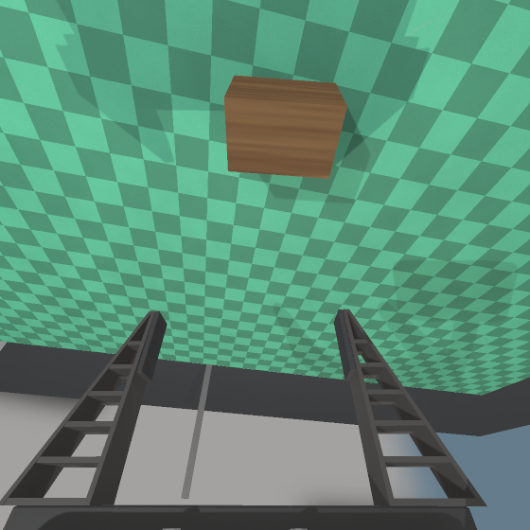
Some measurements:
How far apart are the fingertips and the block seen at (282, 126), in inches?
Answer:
3.4 in
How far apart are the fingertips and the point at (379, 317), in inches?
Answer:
7.9 in
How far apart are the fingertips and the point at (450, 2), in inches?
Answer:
6.1 in
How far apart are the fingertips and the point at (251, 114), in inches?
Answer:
3.5 in
